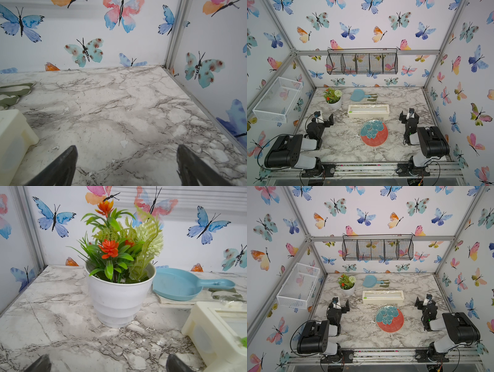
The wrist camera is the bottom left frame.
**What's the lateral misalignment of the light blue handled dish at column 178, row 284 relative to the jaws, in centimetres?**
23.0 to the right

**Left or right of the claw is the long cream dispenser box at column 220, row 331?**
right

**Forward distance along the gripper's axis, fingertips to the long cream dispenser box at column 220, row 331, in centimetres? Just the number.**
6.2

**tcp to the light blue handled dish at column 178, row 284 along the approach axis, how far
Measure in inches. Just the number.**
11.1

